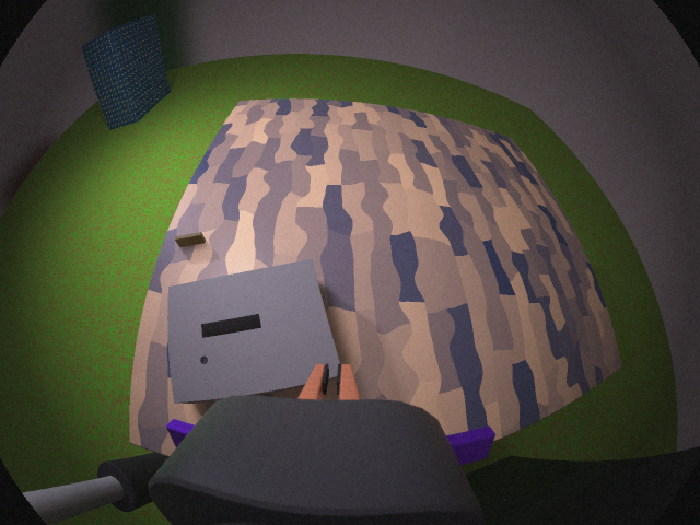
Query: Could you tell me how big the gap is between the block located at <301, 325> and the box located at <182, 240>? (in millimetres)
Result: 107
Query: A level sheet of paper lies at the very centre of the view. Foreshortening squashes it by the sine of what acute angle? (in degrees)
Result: 58
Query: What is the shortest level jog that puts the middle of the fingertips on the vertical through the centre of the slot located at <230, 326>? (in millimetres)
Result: 136
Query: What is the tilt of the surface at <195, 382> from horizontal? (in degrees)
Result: 0
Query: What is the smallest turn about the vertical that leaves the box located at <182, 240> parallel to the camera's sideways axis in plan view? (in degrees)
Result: 13
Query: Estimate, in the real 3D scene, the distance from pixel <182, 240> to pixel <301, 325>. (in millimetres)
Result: 275
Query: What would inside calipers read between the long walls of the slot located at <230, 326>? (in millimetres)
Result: 19
